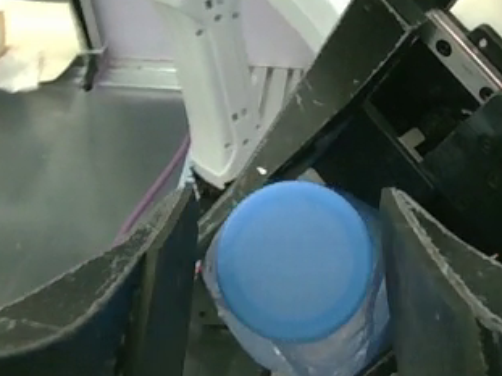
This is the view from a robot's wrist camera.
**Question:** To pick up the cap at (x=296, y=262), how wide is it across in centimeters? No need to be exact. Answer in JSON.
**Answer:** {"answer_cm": 3}

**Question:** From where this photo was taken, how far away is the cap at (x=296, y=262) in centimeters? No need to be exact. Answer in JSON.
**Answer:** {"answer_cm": 12}

